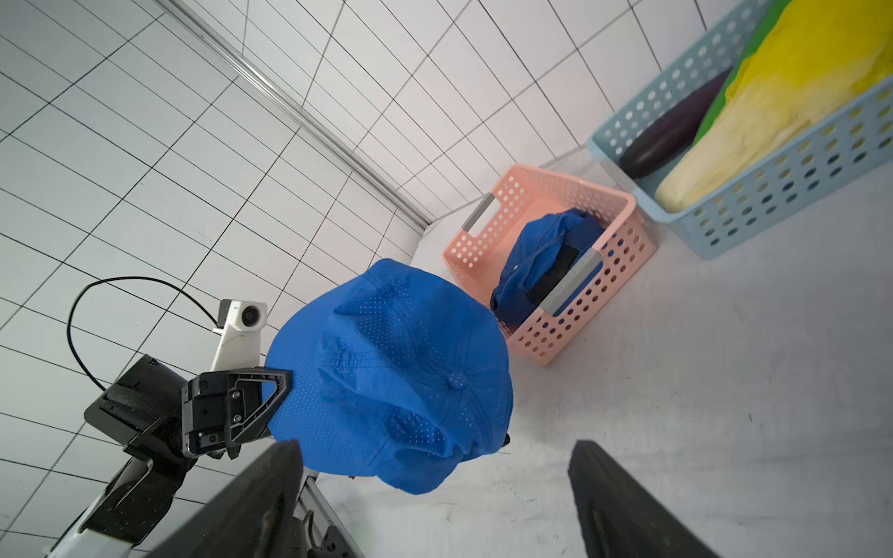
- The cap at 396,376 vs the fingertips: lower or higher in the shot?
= Higher.
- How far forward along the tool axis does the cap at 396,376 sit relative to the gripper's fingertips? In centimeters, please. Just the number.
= 9.6
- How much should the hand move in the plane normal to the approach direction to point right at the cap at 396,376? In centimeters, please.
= 2.6 to the left; 5.9 down
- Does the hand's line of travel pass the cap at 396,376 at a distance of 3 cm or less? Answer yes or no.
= No.
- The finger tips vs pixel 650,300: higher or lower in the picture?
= Lower.
